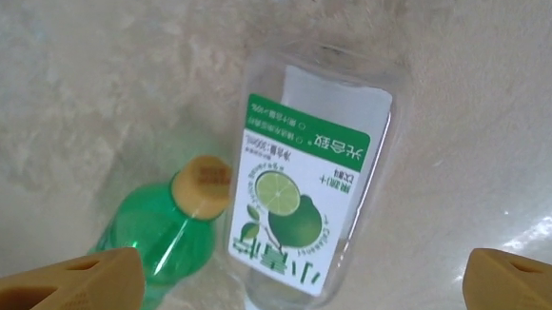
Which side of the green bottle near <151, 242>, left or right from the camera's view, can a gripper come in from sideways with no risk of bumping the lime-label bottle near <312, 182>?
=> left
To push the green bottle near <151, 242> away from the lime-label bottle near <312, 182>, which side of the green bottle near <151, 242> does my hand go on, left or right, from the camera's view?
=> right
